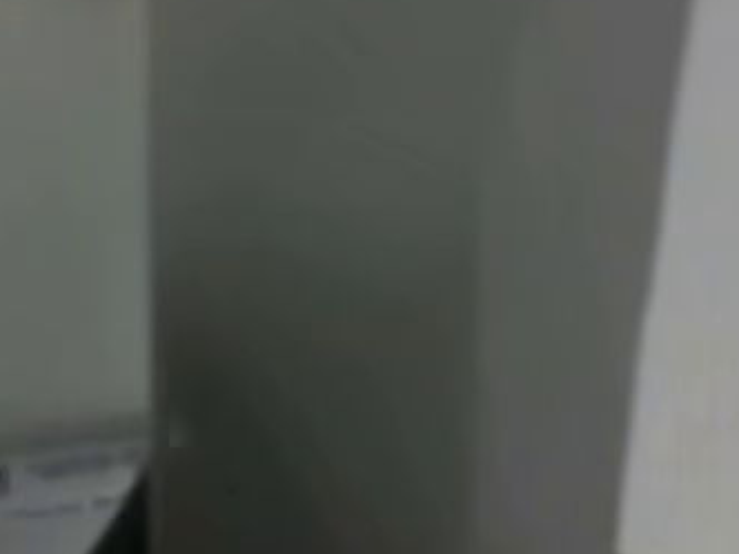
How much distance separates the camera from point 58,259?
14.1 in
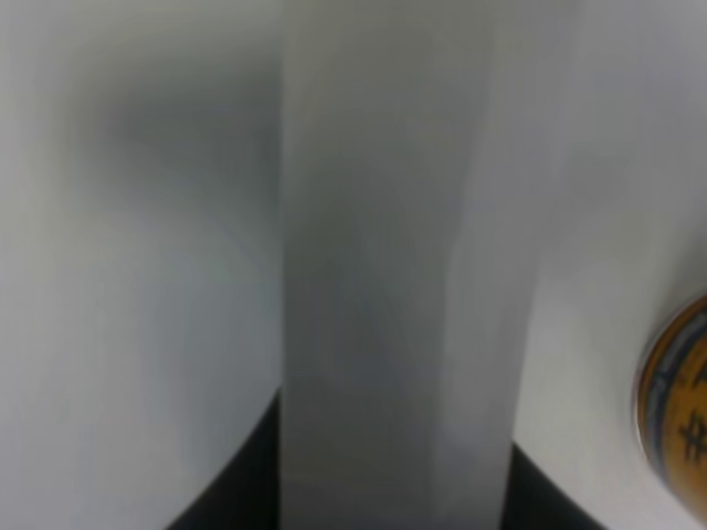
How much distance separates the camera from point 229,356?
6.3 in
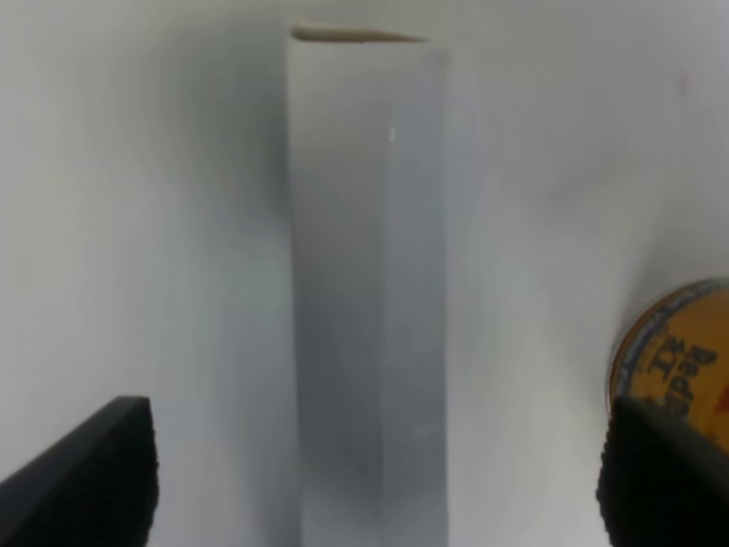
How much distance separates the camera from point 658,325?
7.1 in
